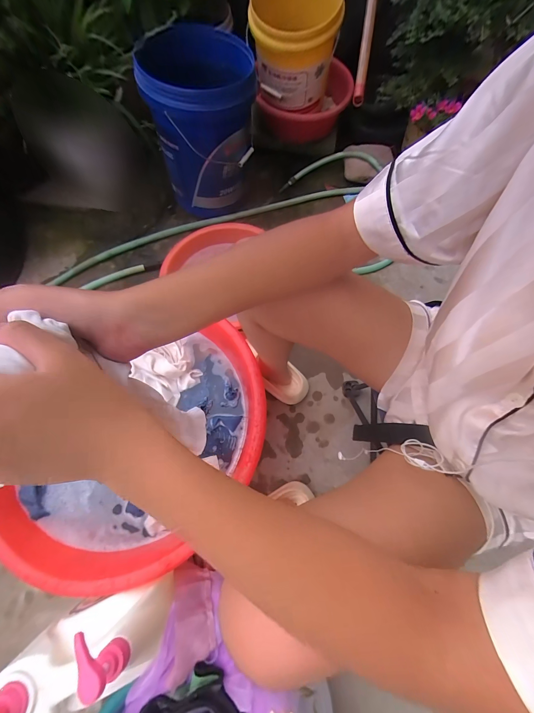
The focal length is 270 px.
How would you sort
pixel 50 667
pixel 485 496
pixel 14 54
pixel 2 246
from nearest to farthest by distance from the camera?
pixel 485 496 → pixel 50 667 → pixel 14 54 → pixel 2 246

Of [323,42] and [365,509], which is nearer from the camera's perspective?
[365,509]

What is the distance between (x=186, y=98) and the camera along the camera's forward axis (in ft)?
2.13

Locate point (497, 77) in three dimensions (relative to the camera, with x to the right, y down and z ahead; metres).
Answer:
(0.147, -0.178, 0.173)

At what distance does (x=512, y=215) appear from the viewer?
0.590ft

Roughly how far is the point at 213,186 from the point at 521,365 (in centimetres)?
92.9

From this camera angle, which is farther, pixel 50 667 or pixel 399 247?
pixel 50 667

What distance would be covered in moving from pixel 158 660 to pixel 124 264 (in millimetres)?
981

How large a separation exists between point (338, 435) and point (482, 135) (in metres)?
0.62

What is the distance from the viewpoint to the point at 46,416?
14.4 centimetres

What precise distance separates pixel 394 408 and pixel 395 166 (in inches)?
12.72

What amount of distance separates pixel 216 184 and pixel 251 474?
86.1 cm

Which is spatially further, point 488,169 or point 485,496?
point 485,496

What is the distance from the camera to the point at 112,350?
0.21 metres

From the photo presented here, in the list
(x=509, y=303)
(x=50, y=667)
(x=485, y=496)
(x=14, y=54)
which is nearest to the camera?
(x=509, y=303)

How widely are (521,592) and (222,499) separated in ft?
0.54

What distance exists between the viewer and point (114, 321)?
19.9 centimetres

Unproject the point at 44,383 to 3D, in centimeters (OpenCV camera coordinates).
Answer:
(-12.1, 1.5, 14.7)

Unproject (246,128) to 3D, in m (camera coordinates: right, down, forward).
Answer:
(-0.057, -0.643, 0.763)

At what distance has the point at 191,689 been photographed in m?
0.39

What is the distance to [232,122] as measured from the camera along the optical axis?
2.293ft

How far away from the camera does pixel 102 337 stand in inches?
7.83

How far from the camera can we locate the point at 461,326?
234 millimetres
